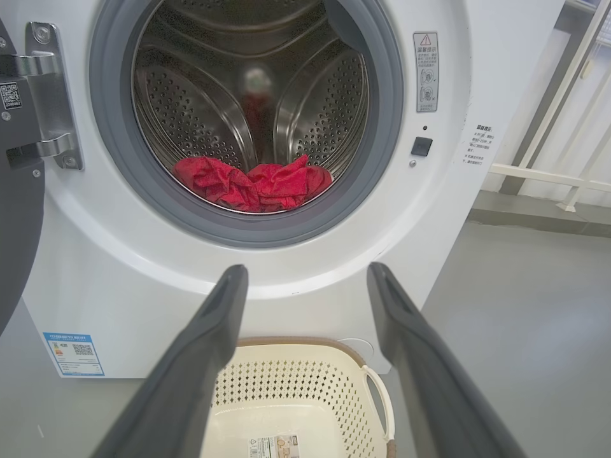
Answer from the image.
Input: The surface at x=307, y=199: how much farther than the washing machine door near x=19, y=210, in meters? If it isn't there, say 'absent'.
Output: 0.215 meters
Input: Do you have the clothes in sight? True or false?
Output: true
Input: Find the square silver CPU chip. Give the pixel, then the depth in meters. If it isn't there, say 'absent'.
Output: absent
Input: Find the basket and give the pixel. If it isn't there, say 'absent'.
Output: x=293, y=346
